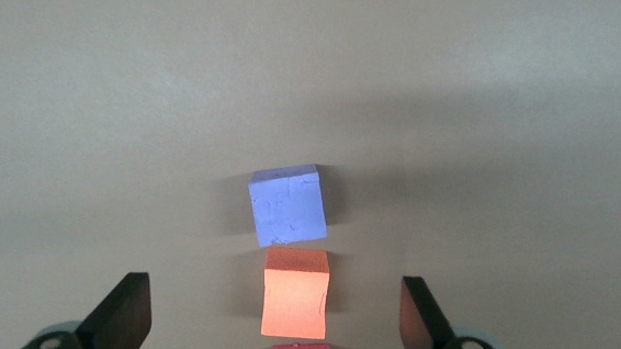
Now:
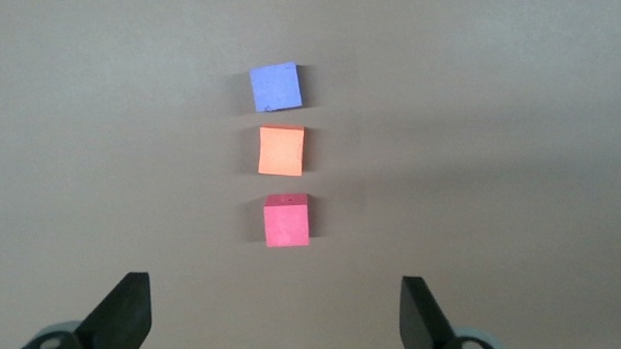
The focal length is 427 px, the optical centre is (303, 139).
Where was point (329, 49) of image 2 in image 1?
[364, 142]
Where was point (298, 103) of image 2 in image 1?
[322, 234]
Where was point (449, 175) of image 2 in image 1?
[532, 317]
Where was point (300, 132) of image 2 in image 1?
[323, 275]
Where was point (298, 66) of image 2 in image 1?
[321, 169]
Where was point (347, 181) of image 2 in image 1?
[387, 327]
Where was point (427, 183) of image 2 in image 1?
[501, 329]
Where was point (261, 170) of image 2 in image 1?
[265, 331]
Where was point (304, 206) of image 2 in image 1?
out of view
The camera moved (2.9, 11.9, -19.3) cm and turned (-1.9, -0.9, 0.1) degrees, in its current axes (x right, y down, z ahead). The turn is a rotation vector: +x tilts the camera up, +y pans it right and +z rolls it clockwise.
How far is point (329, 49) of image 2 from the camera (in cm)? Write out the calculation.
Same point in image 1: (364, 142)
Lens distortion: small
With the camera's turn undone = (364, 142) rotated by (1.9, 0.9, -0.1) degrees = (371, 128)
Disparity in y = 128 - 49 = 79 px
Pixels from centre = 128 - 139 = -11 px
Depth = (focal length × move down - pixels from centre × move ahead) / disparity = (427 × 11.9 - (-11) × (-19.3)) / 79 = (5081.3 - 212.3) / 79 = 4869 / 79 = 61.6 cm
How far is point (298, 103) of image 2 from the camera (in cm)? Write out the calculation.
Same point in image 1: (322, 234)
Lens distortion: small
With the camera's turn undone = (322, 234) rotated by (1.9, 0.9, -0.1) degrees = (329, 219)
Disparity in y = 219 - 103 = 116 px
Pixels from centre = 219 - 139 = 80 px
Depth = (focal length × move down - pixels from centre × move ahead) / disparity = (427 × 11.9 - 80 × (-19.3)) / 116 = (5081.3 - (-1544)) / 116 = 6625.3 / 116 = 57.1 cm
